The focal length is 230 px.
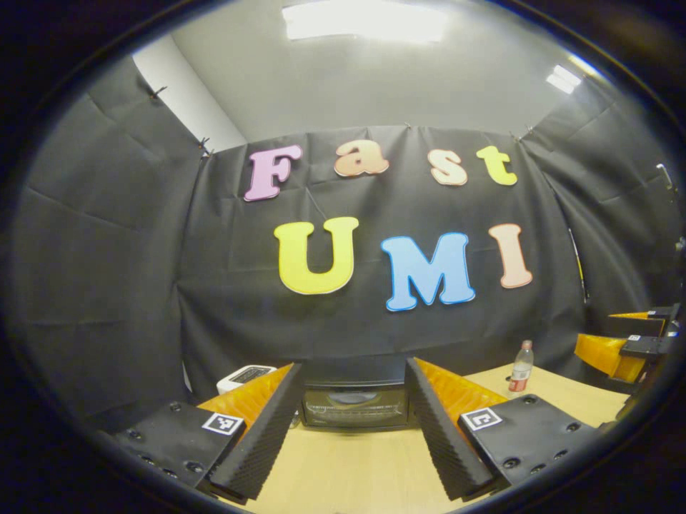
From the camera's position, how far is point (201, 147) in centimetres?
115.1

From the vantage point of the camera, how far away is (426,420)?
0.08m

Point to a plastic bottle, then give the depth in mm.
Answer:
(522, 367), 418 mm

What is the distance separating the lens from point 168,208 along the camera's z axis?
0.88 meters

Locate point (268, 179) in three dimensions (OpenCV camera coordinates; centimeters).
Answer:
(-39.2, -46.2, 109.3)

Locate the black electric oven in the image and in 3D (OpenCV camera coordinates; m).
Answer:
[356,405], at (0.033, 0.453, 0.492)

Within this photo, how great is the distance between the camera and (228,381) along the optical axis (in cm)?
54.1

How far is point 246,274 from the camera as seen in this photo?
92.9 centimetres

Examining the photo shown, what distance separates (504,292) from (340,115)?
8.867ft

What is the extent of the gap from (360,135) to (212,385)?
5.664 feet

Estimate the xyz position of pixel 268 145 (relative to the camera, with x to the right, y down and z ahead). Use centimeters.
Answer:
(-45.3, -76.7, 117.8)

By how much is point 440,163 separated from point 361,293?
0.84 m

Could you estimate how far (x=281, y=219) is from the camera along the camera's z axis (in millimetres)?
1006

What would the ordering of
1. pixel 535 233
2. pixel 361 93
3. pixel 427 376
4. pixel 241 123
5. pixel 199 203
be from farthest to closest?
pixel 241 123, pixel 361 93, pixel 199 203, pixel 535 233, pixel 427 376

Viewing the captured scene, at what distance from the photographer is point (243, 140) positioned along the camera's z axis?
103.09 inches

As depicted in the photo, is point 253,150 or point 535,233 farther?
point 253,150

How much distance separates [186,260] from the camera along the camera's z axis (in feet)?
3.10

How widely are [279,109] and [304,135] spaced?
1.72 metres

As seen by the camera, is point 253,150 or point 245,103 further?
point 245,103
